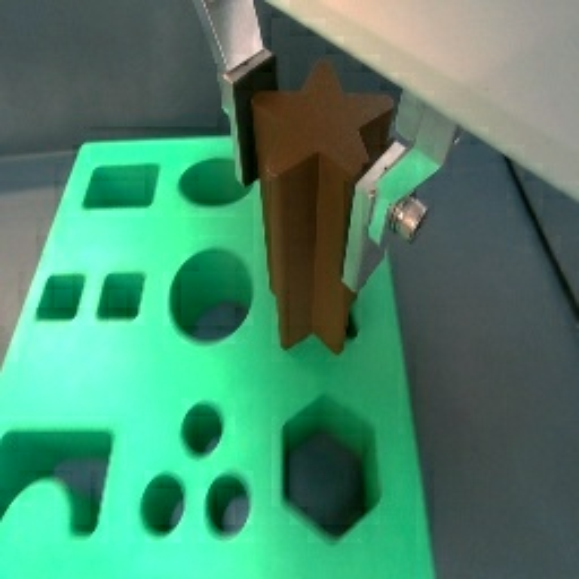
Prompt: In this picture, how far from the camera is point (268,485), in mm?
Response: About 171 mm from the camera.

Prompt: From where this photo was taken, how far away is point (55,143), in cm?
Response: Looks like 34.8 cm.

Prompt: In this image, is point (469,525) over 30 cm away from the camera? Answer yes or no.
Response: No

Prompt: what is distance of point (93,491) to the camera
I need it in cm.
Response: Somewhere near 20.8 cm.

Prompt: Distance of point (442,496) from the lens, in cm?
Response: Around 21.1 cm.

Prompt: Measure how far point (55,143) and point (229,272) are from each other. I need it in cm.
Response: Approximately 23.8 cm.

